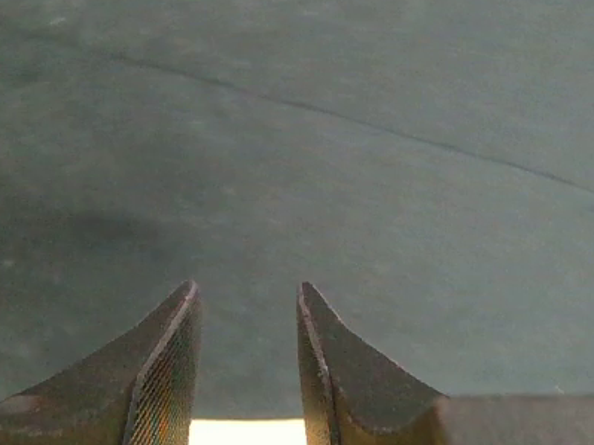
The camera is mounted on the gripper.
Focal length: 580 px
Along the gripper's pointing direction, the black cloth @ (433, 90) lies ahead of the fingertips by 8 cm.
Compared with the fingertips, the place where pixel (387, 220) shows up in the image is higher.
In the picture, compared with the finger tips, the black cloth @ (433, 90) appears higher.
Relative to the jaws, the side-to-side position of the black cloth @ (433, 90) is 6 cm right.
